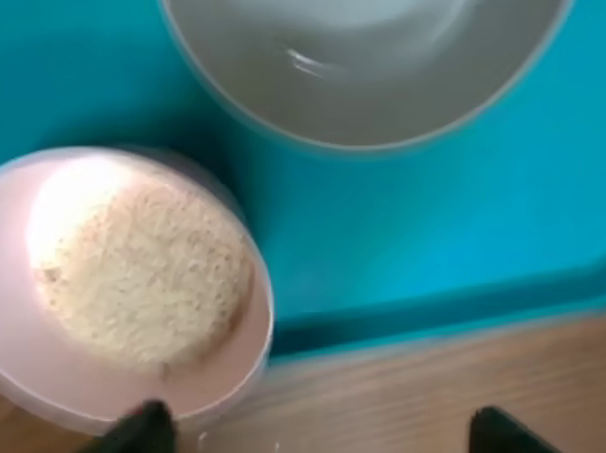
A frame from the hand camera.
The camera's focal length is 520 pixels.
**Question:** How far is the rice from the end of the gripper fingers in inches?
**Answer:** 6.0in

